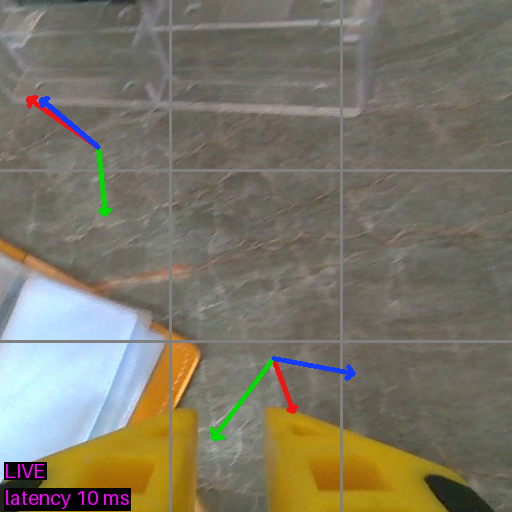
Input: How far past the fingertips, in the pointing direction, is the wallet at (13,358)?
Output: 78 millimetres
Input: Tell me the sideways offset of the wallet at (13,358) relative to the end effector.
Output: left 91 millimetres
